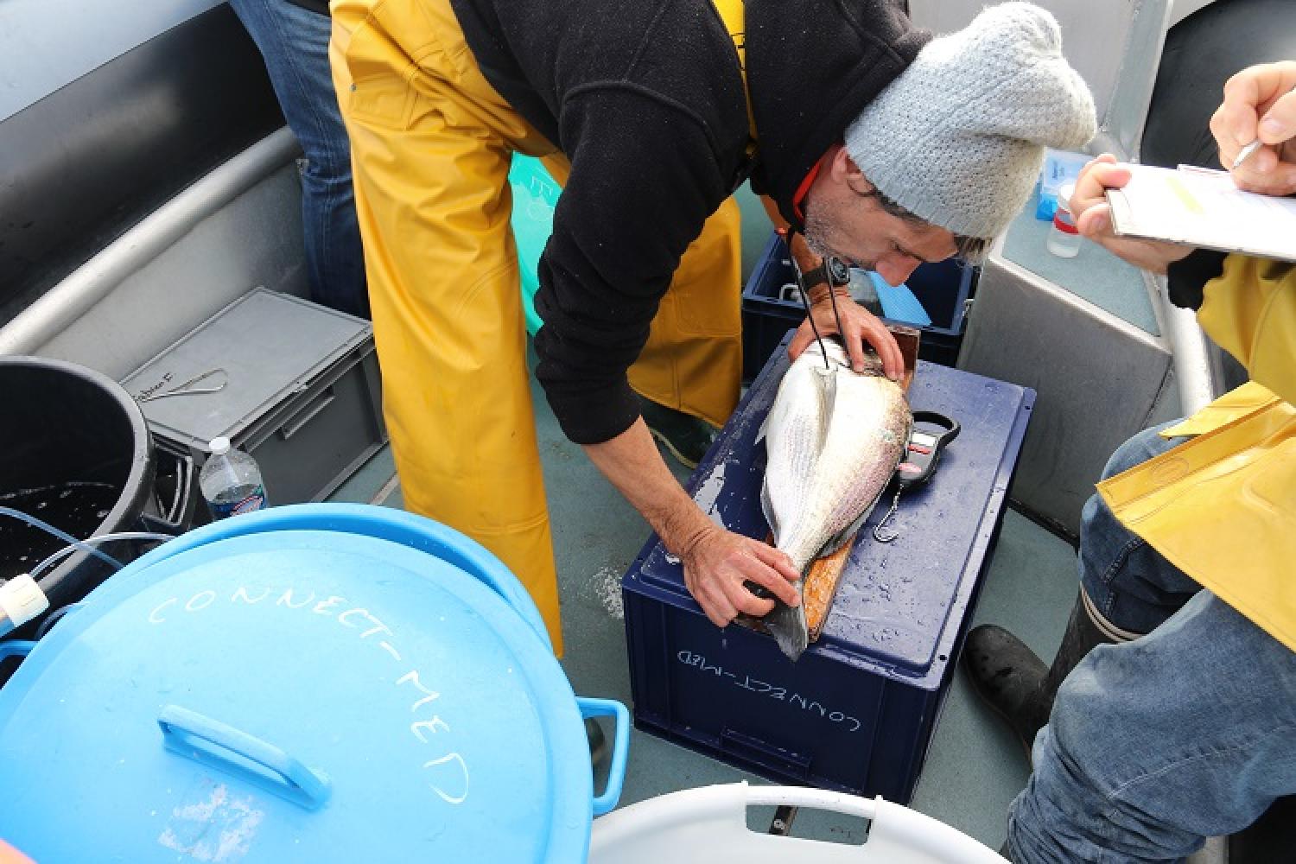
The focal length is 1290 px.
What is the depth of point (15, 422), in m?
1.815
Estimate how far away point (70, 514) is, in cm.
186.6
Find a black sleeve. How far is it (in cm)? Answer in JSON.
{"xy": [616, 248], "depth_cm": 153.0}
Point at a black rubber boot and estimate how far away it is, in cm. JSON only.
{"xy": [1026, 670], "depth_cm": 208.2}
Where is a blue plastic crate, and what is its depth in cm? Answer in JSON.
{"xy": [863, 627], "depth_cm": 179.0}
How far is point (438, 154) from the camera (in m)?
1.773
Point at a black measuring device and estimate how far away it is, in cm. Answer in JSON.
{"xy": [918, 461], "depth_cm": 199.9}
